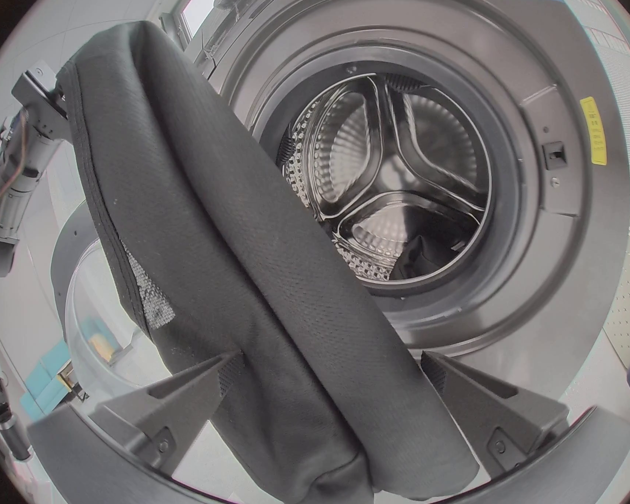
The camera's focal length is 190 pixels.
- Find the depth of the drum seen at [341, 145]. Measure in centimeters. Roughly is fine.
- 45 cm.
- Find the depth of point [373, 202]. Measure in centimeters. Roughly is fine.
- 46 cm.
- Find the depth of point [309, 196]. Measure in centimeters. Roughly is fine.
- 55 cm.
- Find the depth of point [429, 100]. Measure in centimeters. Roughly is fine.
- 30 cm.
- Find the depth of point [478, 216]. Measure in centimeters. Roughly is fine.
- 34 cm.
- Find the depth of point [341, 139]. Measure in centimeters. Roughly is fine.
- 44 cm.
